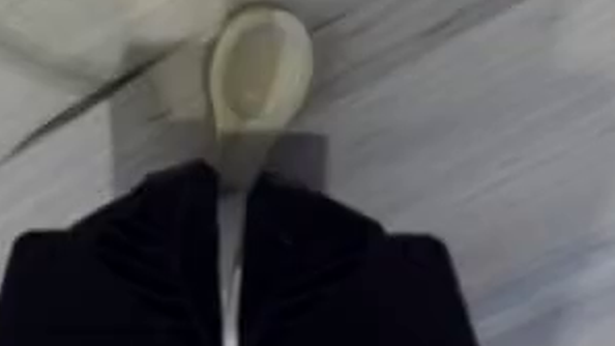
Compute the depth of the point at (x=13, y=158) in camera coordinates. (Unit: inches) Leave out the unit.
8

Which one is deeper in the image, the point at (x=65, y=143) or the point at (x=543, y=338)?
point at (x=543, y=338)

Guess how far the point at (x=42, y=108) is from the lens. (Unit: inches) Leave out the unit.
8

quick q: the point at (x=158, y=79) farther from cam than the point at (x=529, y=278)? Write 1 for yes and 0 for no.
0

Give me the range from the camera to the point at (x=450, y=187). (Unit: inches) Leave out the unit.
9

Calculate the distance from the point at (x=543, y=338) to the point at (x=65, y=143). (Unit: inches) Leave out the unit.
6

